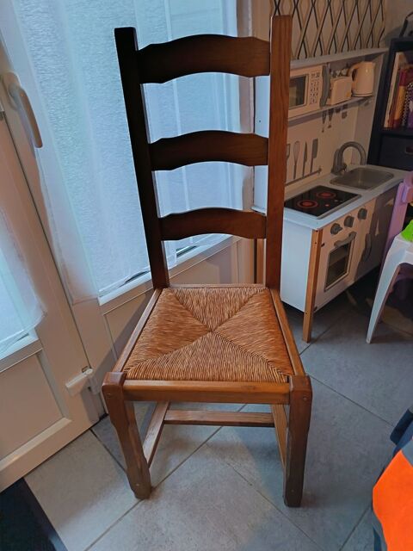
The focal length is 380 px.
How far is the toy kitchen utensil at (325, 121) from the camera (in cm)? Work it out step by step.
Edge pixels: (325, 110), (324, 132)
Physical span ≈ 8.4 cm
Apparent span = √((325 - 324)² + (132 - 110)²) = 22 px
Depth = focal length × physical span / apparent span = 380 × 8.4 / 22 = 145.1 cm
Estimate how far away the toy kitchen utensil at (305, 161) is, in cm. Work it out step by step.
Edge pixels: (306, 141), (304, 176)
Physical span ≈ 13.8 cm
Apparent span = √((306 - 304)² + (176 - 141)²) = 35 px
Depth = focal length × physical span / apparent span = 380 × 13.8 / 35 = 149.8 cm
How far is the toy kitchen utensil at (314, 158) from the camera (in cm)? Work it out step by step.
Edge pixels: (315, 138), (312, 173)
Physical span ≈ 14.3 cm
Apparent span = √((315 - 312)² + (173 - 138)²) = 35 px
Depth = focal length × physical span / apparent span = 380 × 14.3 / 35 = 155.3 cm
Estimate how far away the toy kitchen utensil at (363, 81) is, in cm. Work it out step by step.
Edge pixels: (362, 61), (362, 97)
Physical span ≈ 13.9 cm
Apparent span = 97 - 61 = 36 px
Depth = focal length × physical span / apparent span = 380 × 13.9 / 36 = 146.7 cm
